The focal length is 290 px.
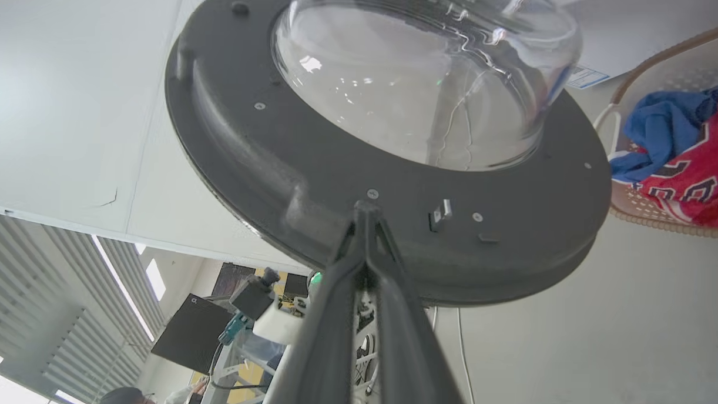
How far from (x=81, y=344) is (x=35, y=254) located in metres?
1.141

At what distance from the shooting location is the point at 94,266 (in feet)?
8.347

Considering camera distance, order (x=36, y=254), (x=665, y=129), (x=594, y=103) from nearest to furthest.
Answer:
(x=665, y=129), (x=594, y=103), (x=36, y=254)

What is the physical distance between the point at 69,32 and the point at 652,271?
4.997ft

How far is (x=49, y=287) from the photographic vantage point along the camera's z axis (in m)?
2.210

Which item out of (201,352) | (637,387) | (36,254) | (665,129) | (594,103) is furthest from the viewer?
(36,254)

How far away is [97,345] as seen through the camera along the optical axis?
2806 millimetres

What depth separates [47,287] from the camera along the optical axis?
7.216 feet

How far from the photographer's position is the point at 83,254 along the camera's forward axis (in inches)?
94.55

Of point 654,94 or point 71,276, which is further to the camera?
point 71,276

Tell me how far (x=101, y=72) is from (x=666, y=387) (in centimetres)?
142.6

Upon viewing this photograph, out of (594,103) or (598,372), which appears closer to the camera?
(598,372)

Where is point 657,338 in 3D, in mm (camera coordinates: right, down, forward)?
(472, 216, 430)

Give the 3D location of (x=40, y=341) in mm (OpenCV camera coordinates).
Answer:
(-2624, 1148, 2243)

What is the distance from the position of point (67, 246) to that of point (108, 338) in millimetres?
1278

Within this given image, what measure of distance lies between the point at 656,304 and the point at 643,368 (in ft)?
0.345

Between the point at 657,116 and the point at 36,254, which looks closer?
the point at 657,116

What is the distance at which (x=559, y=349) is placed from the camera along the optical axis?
0.584 m

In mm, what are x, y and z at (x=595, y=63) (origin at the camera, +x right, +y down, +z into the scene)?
(448, -263, 531)

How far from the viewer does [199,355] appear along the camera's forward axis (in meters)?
1.026

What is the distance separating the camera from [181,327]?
3.477 feet

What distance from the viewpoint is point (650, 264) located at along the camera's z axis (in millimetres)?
462

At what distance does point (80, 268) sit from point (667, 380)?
3512 mm
